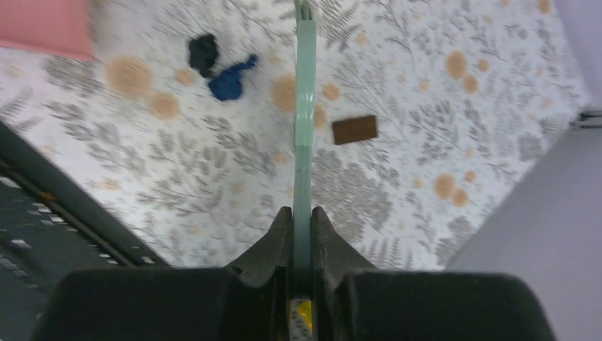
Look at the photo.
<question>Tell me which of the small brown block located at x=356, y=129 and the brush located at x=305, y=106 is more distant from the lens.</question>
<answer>The small brown block.</answer>
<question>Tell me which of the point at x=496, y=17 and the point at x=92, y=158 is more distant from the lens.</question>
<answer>The point at x=496, y=17.</answer>
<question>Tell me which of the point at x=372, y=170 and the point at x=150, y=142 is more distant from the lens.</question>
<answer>The point at x=372, y=170.</answer>
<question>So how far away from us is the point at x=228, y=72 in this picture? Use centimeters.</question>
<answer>33.7 centimeters.</answer>
